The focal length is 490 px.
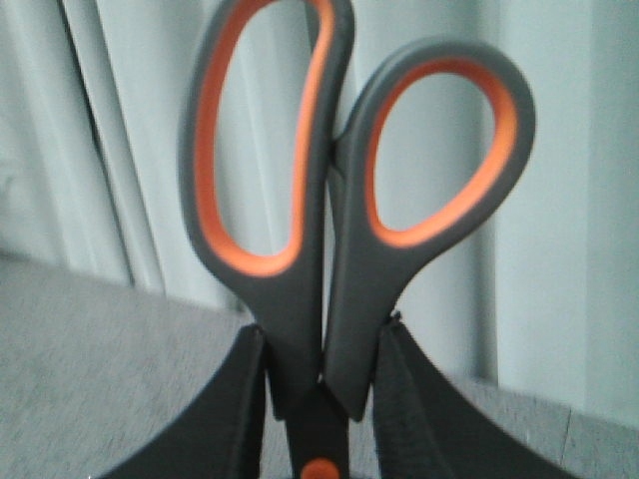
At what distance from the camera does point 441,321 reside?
463 mm

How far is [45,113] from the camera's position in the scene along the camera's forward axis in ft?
2.14

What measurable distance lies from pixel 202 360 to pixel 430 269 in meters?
0.25

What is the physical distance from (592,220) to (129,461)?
0.36 meters

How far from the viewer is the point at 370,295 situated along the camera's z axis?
11.2 centimetres

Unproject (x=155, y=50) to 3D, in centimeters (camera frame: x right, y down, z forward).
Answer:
(-17.4, -18.5, 51.1)

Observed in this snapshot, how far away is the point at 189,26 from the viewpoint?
51.1 cm

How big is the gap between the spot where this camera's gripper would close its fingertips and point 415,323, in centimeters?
37.3

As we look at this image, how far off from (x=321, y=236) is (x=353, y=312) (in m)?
0.02

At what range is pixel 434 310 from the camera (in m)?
0.46

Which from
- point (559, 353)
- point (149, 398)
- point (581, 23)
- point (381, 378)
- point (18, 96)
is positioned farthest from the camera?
point (18, 96)

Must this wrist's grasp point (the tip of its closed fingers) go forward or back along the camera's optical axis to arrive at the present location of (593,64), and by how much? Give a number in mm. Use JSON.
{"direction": "forward", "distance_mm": 196}

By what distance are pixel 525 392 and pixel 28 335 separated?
0.55 m

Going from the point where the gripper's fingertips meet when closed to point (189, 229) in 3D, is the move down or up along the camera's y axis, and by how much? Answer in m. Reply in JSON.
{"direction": "up", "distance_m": 0.032}

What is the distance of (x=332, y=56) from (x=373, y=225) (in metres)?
0.04

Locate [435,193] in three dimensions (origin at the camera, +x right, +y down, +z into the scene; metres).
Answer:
(0.098, -0.031, 0.424)

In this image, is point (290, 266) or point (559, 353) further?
point (559, 353)

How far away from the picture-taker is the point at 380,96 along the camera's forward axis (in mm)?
102

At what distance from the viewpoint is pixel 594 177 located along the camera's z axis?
13.37 inches

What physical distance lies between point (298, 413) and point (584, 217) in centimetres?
30.9

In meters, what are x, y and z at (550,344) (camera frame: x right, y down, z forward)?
(0.189, 0.096, 0.408)

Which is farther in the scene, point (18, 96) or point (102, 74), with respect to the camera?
point (18, 96)

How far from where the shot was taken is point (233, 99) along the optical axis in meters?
0.53

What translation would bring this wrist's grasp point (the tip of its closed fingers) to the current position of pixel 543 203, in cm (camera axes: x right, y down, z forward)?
(16.5, -5.1, 25.3)

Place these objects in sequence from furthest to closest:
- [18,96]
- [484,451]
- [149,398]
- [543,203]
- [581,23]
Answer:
[18,96] → [149,398] → [543,203] → [581,23] → [484,451]

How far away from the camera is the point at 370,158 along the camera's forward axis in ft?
0.36

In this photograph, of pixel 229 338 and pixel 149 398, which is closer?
pixel 149 398
